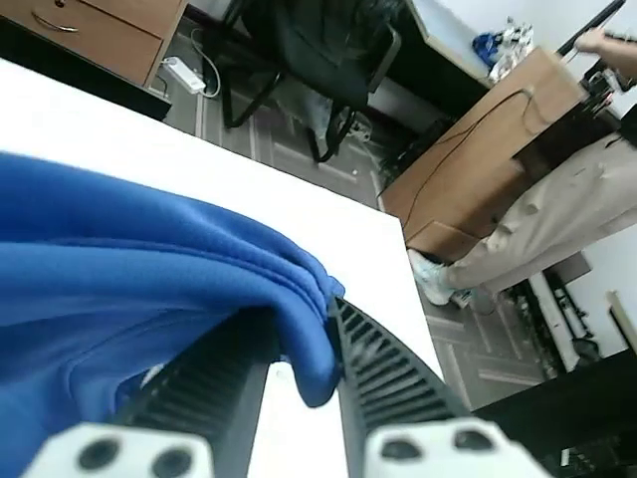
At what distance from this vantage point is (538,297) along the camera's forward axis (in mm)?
2257

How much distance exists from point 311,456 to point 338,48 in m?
1.712

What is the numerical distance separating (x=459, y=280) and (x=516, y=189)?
0.438 metres

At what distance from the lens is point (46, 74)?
41.88 inches

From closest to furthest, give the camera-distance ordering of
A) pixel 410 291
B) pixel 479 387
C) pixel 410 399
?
pixel 410 399 → pixel 410 291 → pixel 479 387

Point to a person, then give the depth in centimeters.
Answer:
[557, 213], 150.8 centimeters

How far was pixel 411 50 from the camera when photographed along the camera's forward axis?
2.089m

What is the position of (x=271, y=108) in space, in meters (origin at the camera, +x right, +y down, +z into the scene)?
(-0.275, -0.629, 2.152)

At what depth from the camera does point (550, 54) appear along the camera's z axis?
1519mm

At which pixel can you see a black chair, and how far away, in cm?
[318,59], 174.1 cm

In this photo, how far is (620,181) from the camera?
1343mm

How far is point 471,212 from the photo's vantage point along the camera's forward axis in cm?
185.4

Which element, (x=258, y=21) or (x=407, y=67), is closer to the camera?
(x=258, y=21)

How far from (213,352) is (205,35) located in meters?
2.450

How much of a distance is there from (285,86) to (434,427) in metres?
2.385

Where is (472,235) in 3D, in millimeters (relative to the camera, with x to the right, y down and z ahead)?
(638, -17, 1995)

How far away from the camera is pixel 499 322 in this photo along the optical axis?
7.188ft

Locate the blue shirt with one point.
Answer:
(129,260)

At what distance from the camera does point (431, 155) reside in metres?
1.958

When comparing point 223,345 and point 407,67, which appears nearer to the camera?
point 223,345
